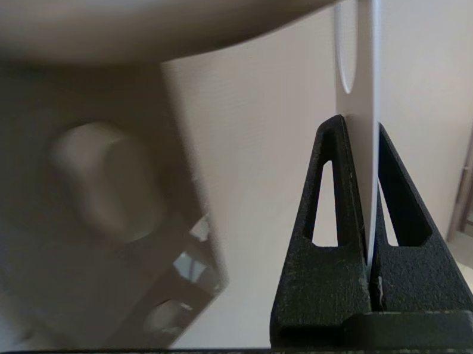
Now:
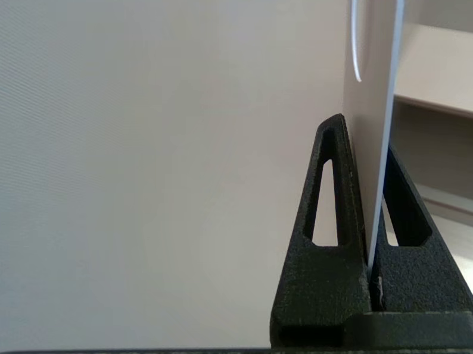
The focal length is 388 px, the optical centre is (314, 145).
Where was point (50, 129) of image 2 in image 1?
[287, 134]
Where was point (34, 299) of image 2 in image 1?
[250, 266]
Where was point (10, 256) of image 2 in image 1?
[248, 228]
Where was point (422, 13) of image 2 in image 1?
out of view
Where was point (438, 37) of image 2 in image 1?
out of view
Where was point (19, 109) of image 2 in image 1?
[277, 117]
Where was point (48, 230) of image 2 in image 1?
[269, 213]
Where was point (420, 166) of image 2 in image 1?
out of view
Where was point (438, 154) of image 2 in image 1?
out of view
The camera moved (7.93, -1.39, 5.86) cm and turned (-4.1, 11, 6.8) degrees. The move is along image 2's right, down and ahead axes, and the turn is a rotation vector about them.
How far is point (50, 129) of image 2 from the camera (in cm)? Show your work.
In image 1: (287, 134)
Lens distortion: small
Without the rotation = (287, 134) rotated by (4.1, -11, -6.8) degrees = (207, 113)
Shift in x = 207 − 50 = 157 px
Pixels from centre = 207 − 314 = -107 px
Depth = (focal length × move right − pixels from centre × move ahead) / shift = (388 × 7.93 − (-107) × 5.86) / 157 = (3076.84 − (-627.02)) / 157 = 3703.86 / 157 = 23.6 cm
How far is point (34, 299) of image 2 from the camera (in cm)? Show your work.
In image 1: (250, 266)
Lens distortion: small
Without the rotation = (250, 266) rotated by (4.1, -11, -6.8) degrees = (186, 252)
Shift in x = 186 − 34 = 152 px
Pixels from centre = 186 − 314 = -128 px
Depth = (focal length × move right − pixels from centre × move ahead) / shift = (388 × 7.93 − (-128) × 5.86) / 152 = (3076.84 − (-750.08)) / 152 = 3826.92 / 152 = 25.2 cm
